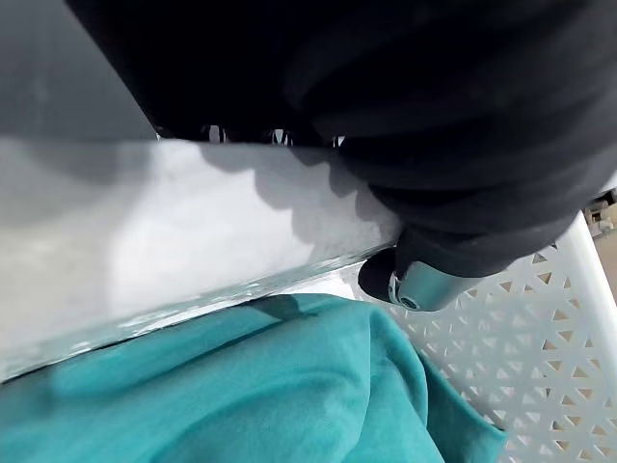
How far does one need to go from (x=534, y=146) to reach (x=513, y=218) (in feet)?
0.073

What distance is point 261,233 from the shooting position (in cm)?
7.4

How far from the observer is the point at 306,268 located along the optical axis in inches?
3.06

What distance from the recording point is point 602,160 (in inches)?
2.43

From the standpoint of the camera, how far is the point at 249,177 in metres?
0.068

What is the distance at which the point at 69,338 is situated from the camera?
6.1 centimetres

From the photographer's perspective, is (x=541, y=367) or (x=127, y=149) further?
(x=541, y=367)

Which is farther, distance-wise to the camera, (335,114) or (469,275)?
(469,275)

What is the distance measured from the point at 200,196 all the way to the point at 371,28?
0.045 metres

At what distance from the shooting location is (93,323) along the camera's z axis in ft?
0.198

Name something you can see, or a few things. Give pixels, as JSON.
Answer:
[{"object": "teal cloth", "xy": [241, 387]}]

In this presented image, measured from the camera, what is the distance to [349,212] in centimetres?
7.5

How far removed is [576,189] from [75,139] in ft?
0.333

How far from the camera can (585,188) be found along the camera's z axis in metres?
0.066

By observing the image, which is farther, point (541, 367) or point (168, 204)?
point (541, 367)

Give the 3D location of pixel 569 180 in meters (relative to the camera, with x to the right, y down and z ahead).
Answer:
(0.055, -0.013, 0.063)

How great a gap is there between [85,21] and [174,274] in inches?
2.29

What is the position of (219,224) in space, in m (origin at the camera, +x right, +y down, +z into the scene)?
(-0.023, -0.004, 0.069)
